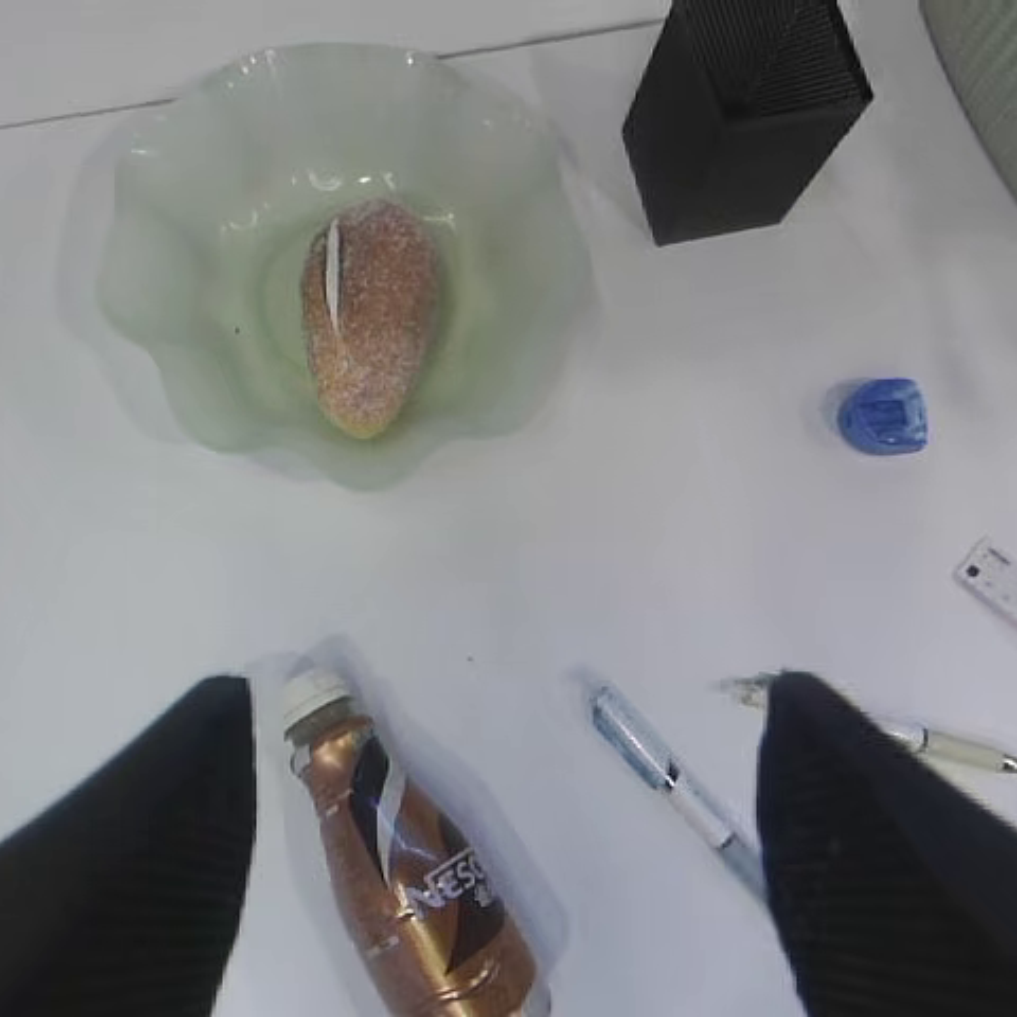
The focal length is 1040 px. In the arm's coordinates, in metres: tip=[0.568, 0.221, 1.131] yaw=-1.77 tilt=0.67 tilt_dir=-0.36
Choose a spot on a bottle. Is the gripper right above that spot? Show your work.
Bottle: pixel (424, 880)
Going straight down, the gripper lands at: (397, 772)
Offset right in the picture: about 0.011 m
Offset up in the picture: about -0.040 m
Picture right, in the arm's axes = (cos(yaw), sin(yaw)) = (cos(-1.77), sin(-1.77)) = (-0.198, -0.980)
Picture up, in the arm's axes = (-sin(yaw), cos(yaw)) = (0.980, -0.198)
Move = offset right * picture right + offset up * picture up = 0.011 * (-0.198, -0.980) + (-0.040) * (0.980, -0.198) = (-0.041, -0.003) m
New position = tip + move = (0.568, 0.221) + (-0.041, -0.003) = (0.527, 0.218) m
Length of the move = sqrt((-0.041)^2 + (-0.003)^2) = 0.041 m
Lined up (within 0.02 m)? 0.041 >= 0.02, so no
